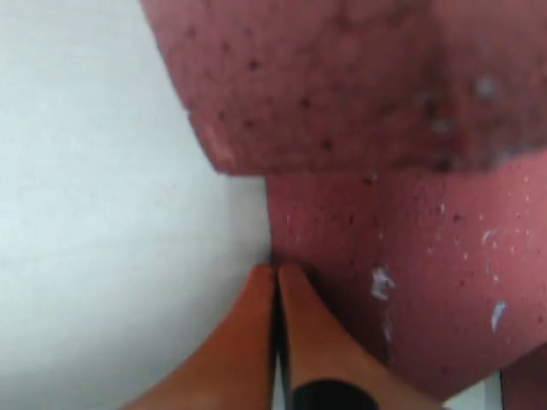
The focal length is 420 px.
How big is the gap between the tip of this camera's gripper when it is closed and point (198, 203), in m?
0.036

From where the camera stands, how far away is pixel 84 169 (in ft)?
0.353

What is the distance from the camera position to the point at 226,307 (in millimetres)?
129

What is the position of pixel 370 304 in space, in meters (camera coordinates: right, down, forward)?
(0.023, 0.028, 0.098)

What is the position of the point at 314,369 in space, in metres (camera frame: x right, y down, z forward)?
(0.007, 0.030, 0.068)

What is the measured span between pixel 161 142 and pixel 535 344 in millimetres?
128

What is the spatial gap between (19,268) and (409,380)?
0.096 m

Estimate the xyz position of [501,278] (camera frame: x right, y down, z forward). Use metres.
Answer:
(0.065, 0.026, 0.120)

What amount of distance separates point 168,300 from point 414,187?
0.073 meters

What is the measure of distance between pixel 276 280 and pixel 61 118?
67 millimetres

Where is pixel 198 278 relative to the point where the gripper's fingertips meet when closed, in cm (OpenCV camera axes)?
(-2.3, -0.4, 0.5)

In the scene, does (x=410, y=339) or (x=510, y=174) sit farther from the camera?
(x=510, y=174)

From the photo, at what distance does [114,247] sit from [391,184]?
0.073 metres

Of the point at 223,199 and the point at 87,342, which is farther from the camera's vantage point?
the point at 223,199

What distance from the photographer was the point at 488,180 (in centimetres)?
11.5

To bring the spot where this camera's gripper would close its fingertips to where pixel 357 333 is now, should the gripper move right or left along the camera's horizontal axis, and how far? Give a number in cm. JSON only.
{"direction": "right", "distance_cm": 1.9}

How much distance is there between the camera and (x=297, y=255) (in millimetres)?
120

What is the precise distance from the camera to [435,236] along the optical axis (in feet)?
0.342

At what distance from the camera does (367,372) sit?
0.219 ft

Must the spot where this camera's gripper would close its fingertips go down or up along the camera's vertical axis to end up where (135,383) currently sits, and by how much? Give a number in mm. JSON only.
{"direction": "down", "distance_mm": 22}

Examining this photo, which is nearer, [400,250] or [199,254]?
[400,250]

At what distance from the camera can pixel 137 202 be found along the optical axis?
0.115m

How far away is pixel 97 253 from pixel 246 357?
0.185 feet

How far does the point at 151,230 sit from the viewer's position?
0.383 feet

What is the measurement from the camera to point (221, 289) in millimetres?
128
